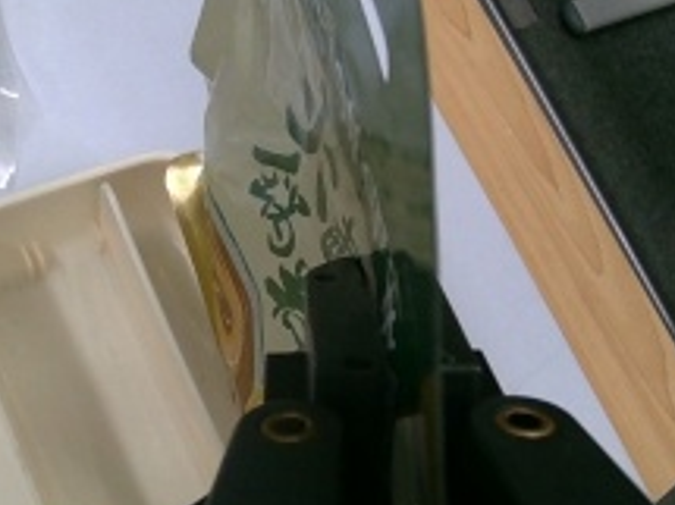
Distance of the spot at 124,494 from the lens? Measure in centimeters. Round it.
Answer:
The camera is 23 centimetres from the spot at 124,494.
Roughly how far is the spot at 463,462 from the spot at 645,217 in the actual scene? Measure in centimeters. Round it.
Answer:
Around 133 centimetres, point to point.
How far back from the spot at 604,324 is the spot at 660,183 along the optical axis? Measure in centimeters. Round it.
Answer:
Estimated 96 centimetres.
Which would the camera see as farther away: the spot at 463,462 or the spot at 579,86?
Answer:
the spot at 579,86
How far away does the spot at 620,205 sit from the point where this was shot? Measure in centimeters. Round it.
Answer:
About 127 centimetres from the camera.
